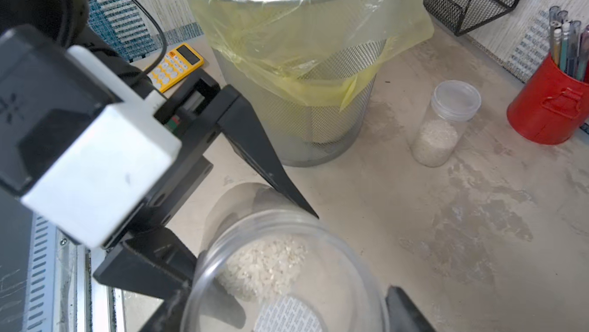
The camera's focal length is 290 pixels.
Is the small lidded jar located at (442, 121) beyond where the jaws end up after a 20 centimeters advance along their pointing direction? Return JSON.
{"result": true}
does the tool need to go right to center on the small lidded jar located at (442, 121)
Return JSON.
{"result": true}
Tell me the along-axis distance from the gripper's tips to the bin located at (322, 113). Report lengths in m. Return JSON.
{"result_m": 0.280}
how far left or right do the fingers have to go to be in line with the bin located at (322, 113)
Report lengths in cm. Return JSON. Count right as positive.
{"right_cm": 4.5}
